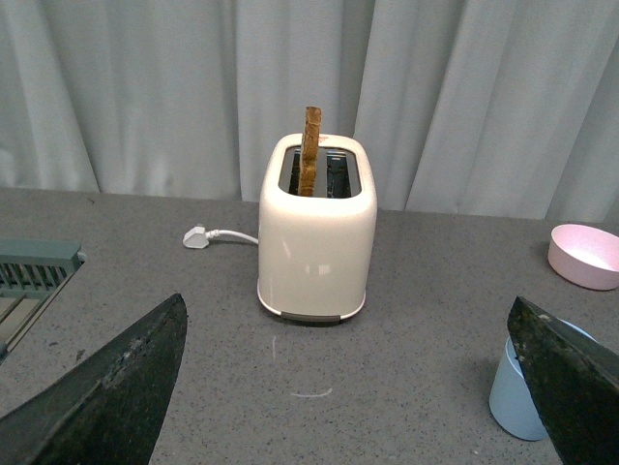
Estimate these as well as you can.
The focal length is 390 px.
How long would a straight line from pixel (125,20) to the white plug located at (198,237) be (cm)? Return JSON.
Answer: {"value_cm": 34.1}
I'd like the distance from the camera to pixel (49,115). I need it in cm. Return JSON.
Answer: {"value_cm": 63.9}
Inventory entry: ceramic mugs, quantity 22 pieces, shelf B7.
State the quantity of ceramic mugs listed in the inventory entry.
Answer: 22 pieces
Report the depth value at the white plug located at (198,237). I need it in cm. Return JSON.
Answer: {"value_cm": 58.9}
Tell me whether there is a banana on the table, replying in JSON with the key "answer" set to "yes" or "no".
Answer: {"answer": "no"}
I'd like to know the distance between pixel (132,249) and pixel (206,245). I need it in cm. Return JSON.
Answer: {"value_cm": 11.1}
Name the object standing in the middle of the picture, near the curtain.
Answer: It is a cream-colored toaster.
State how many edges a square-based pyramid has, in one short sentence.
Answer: A square-based pyramid has eight edges.
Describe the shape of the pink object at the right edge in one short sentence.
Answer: It is round, like a shallow bowl or cup.
